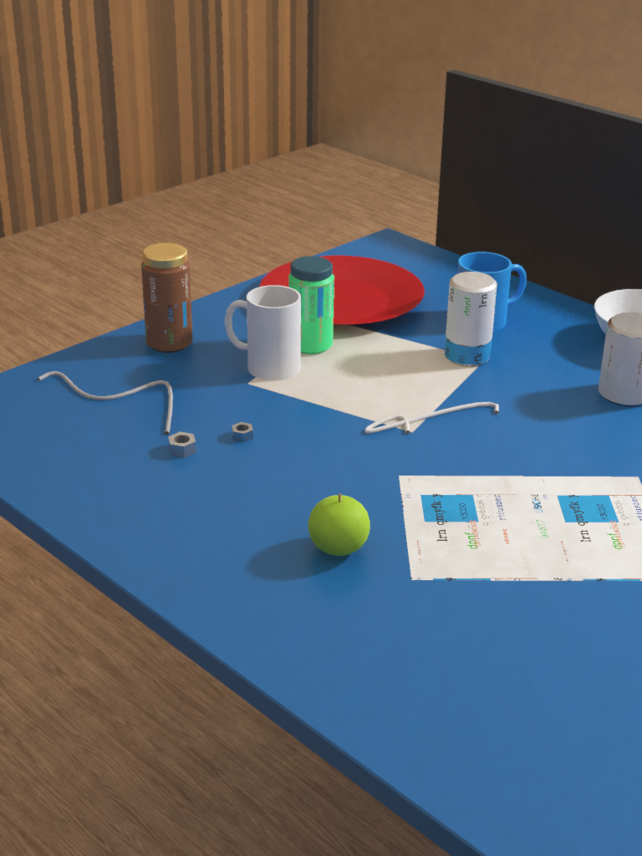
> Quick one: depth of the nut at (242,431)? Measure in cm. Round it. Digits only.
163
> Compare the depth of the spot at pixel (79,40) and the jar at (314,302). Which is farther?
spot at pixel (79,40)
> Estimate the camera's range to the mug at (270,331). Measure in cm. Round it. Digits only.
174
> What's the camera depth reading for the spot at pixel (445,279)? Measure in cm. Round it. Digits only.
208
> Estimate the camera's range to the spot at pixel (357,266). Measure in cm. Round it. Digits only.
208
